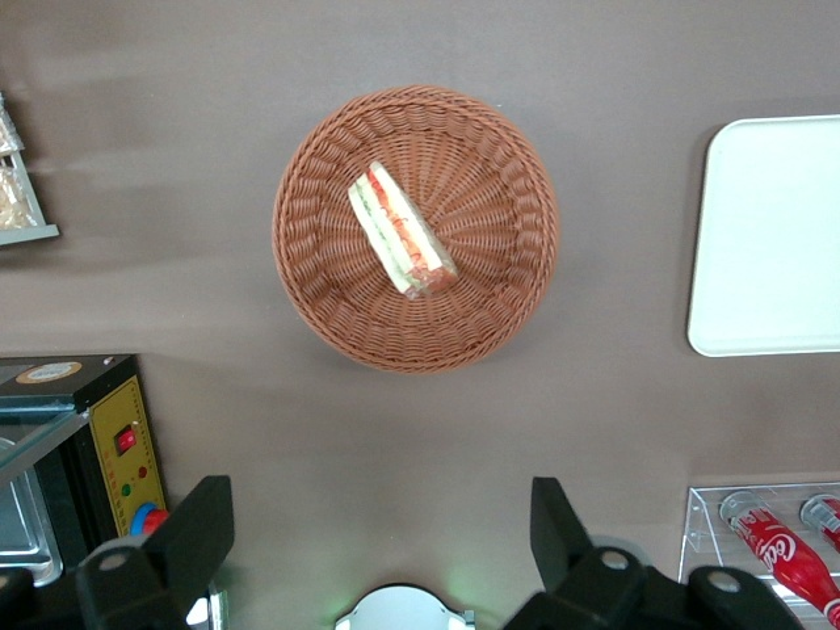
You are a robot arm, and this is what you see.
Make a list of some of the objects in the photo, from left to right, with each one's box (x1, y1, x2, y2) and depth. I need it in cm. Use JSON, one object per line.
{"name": "clear plastic food package", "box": [0, 165, 38, 230], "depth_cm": 54.5}
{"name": "black yellow toaster oven", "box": [0, 354, 167, 585], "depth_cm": 51.7}
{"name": "brown wicker basket", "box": [273, 85, 559, 373], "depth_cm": 54.3}
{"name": "wrapped sandwich", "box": [348, 163, 458, 299], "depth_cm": 46.5}
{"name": "clear plastic bin", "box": [679, 482, 840, 630], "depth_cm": 69.3}
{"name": "white tray", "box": [688, 116, 840, 357], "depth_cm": 58.5}
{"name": "red soda bottle", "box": [721, 491, 840, 629], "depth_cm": 57.1}

